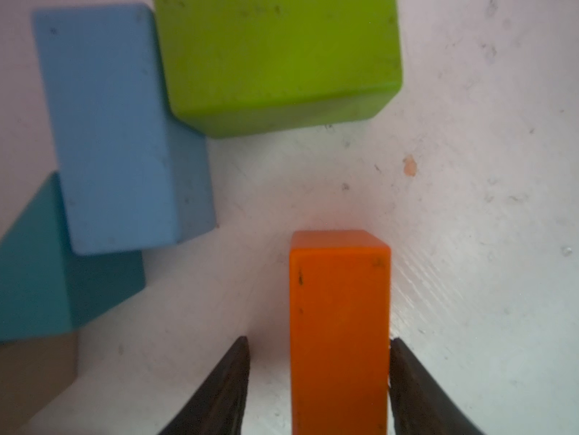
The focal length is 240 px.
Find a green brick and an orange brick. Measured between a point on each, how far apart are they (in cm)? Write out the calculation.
Green brick: at (273, 65), depth ≈ 6.1 cm
Orange brick: at (338, 309), depth ≈ 6.9 cm
Gap across the image ≈ 6.3 cm
Depth gap = 6.9 - 6.1 = 0.8 cm
Total distance = √(gap across the image² + depth gap²) = √(6.3² + 0.8²) = 6.4 cm
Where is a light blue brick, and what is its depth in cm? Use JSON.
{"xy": [131, 156], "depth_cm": 6.1}
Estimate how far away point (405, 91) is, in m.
0.091
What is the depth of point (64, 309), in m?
0.064
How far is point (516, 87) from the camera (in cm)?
9.3
